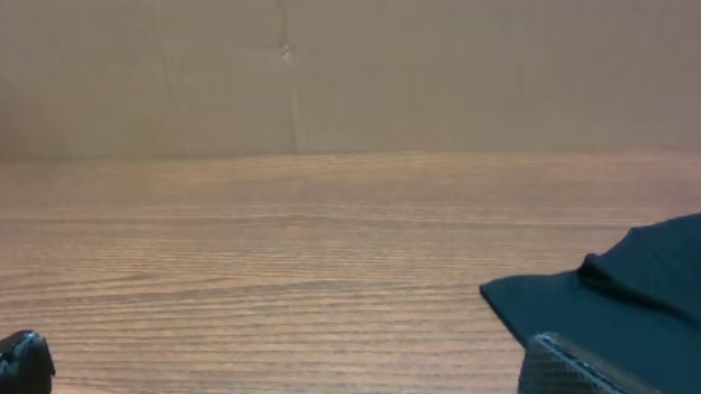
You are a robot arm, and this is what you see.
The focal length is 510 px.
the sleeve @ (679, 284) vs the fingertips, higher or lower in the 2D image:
higher
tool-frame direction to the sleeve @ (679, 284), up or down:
down
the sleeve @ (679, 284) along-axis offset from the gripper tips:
21.7 cm
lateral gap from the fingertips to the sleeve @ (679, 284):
right by 27.5 cm
